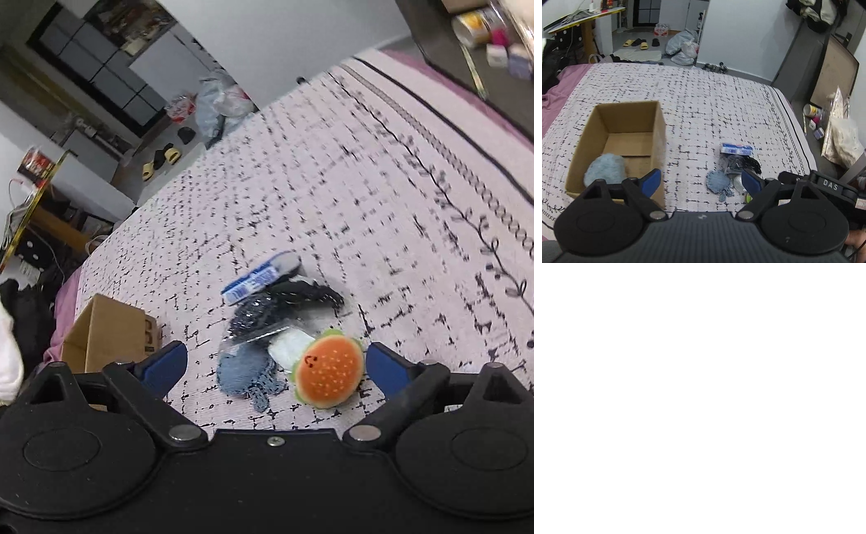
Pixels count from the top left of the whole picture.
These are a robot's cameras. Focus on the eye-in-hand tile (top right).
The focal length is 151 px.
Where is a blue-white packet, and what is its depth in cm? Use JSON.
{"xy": [736, 148], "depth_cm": 33.6}
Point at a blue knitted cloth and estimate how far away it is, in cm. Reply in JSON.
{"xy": [718, 182], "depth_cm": 30.3}
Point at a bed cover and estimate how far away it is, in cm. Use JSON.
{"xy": [704, 101], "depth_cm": 47.9}
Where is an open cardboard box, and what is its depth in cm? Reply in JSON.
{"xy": [657, 129], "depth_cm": 25.3}
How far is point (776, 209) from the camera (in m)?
0.059
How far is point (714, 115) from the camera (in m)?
0.445
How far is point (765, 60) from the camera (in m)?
1.379
